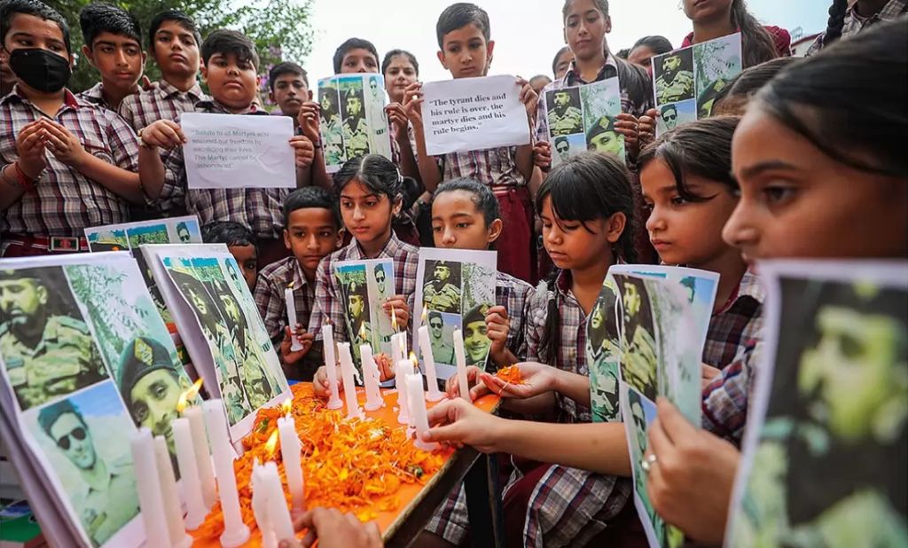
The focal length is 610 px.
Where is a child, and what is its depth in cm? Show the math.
Position in the image: (486, 163)
Opposite edges: (448, 8), (521, 277)
Size in the image = sqrt((521 - 448)^2 + (277 - 8)^2) = 279 px
Actual size ≈ 84.3 cm
Depth = focal length * actual size / size in the image = 610 * 84.3 / 279 = 184.3 cm
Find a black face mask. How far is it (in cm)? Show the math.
Position in the image: (40, 69)
Opposite edges: (9, 57), (68, 80)
Size in the image = sqrt((68 - 9)^2 + (80 - 57)^2) = 63 px
Actual size ≈ 16.0 cm
Depth = focal length * actual size / size in the image = 610 * 16.0 / 63 = 154.9 cm
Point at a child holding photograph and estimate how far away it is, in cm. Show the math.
Position in the image: (369, 241)
Opposite edges: (325, 392), (381, 156)
Size in the image = sqrt((381 - 325)^2 + (392 - 156)^2) = 243 px
Actual size ≈ 64.4 cm
Depth = focal length * actual size / size in the image = 610 * 64.4 / 243 = 161.7 cm
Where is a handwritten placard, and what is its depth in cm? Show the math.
Position in the image: (238, 152)
Opposite edges: (183, 146), (293, 156)
Size in the image = sqrt((293 - 183)^2 + (156 - 146)^2) = 110 px
Actual size ≈ 28.6 cm
Depth = focal length * actual size / size in the image = 610 * 28.6 / 110 = 158.6 cm
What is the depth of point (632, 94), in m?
1.816
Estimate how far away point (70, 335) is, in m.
0.705
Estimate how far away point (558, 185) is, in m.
1.305
